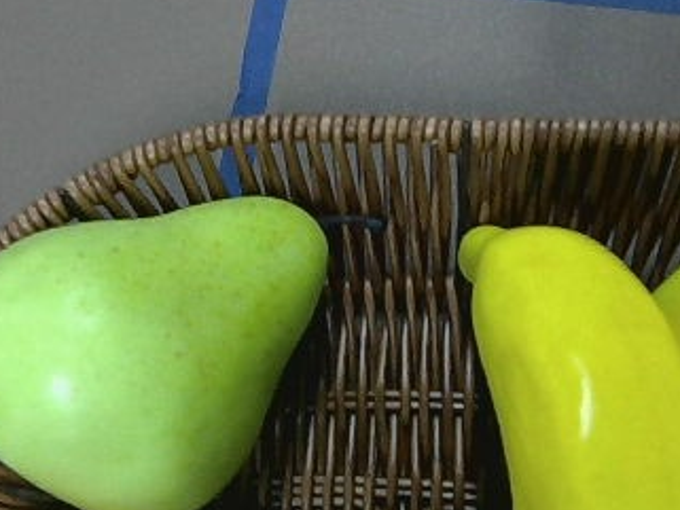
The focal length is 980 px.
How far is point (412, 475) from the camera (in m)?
0.26
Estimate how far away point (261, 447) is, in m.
0.27
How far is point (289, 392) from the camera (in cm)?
26.7
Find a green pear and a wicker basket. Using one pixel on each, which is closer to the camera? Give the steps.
Green pear: at (119, 350), depth ≈ 20.0 cm
Wicker basket: at (380, 445), depth ≈ 26.2 cm
Comparison: 20.0 < 26.2
Closer to the camera: green pear
